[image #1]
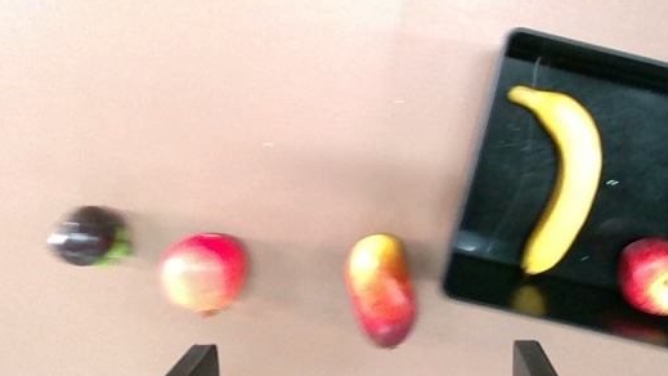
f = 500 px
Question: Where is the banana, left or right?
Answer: Right.

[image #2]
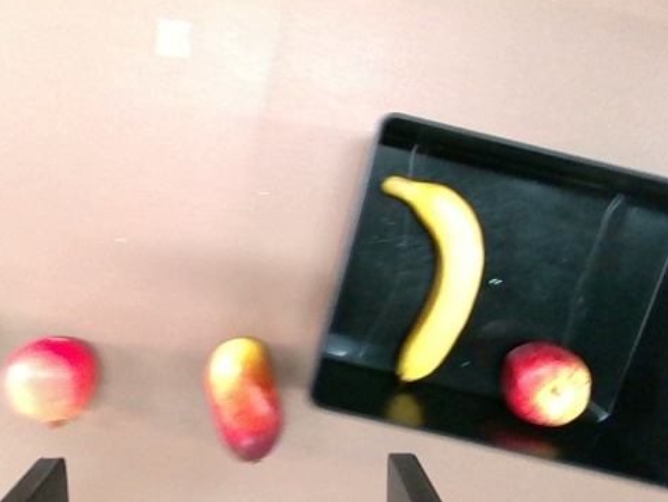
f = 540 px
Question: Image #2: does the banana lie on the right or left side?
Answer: Right.

